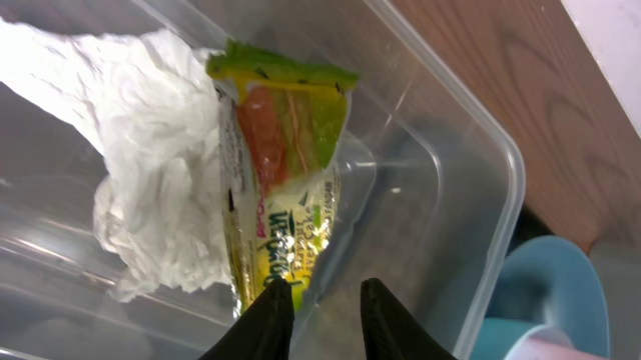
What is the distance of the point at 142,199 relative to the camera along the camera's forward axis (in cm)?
12.5

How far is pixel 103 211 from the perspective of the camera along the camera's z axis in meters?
0.133

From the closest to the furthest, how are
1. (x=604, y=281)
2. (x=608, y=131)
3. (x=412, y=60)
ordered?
(x=412, y=60), (x=604, y=281), (x=608, y=131)

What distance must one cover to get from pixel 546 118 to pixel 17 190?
1.312ft

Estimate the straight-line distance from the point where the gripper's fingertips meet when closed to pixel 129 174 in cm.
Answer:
8.5

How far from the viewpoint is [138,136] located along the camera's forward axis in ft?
0.399

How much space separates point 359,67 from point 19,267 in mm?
201

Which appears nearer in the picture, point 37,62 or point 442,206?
point 37,62

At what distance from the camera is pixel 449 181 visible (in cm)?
25.0

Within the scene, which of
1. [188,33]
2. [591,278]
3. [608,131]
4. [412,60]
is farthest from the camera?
[608,131]

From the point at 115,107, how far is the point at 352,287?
0.528 ft

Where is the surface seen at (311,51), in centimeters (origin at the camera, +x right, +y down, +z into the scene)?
(-0.7, -7.9, 19.8)

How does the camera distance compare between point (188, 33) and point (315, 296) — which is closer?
point (188, 33)

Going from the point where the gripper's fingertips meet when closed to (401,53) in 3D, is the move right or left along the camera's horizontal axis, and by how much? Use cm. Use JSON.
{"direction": "right", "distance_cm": 5.7}

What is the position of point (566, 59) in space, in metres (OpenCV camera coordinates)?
(0.254, -0.127, 0.336)

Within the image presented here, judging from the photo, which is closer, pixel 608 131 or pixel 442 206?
pixel 442 206

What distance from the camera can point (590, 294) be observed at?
0.882 ft

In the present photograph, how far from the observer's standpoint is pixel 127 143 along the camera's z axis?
0.121 m

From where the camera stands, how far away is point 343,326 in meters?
0.205

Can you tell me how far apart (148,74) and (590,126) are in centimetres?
43.8

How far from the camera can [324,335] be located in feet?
0.649

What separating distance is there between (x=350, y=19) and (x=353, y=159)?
0.303ft

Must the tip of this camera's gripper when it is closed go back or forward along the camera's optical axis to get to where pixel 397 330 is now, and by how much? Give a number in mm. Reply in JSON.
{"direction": "back", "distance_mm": 32}

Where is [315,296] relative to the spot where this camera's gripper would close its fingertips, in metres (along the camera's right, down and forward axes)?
(-0.003, 0.035, 0.098)

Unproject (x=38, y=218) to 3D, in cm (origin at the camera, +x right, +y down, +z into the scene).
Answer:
(-11.7, 1.6, 13.3)

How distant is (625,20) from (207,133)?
16.46 inches

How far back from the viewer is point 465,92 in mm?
263
